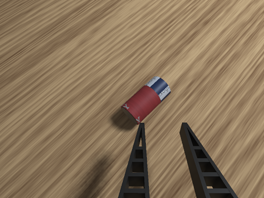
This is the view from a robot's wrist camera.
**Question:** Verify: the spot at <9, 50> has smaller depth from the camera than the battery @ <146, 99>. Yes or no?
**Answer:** no

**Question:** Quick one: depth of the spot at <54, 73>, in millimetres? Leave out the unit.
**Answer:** 215

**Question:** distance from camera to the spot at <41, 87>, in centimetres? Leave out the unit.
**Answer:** 20.7

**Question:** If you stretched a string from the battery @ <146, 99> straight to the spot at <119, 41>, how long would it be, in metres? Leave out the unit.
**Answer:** 0.112

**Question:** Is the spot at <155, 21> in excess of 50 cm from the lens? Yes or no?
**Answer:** no

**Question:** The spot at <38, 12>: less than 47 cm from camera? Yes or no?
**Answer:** yes

